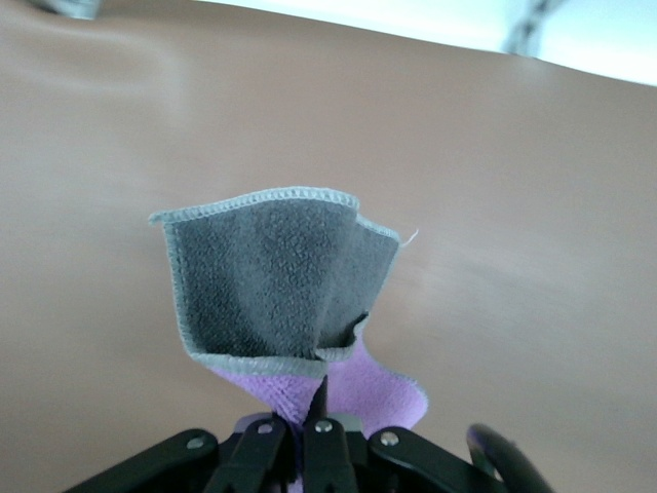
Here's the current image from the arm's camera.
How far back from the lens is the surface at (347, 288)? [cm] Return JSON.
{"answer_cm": 17}
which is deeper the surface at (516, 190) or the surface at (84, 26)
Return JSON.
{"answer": "surface at (84, 26)"}
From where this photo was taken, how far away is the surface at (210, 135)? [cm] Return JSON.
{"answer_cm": 41}
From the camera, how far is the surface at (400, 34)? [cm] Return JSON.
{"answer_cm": 39}
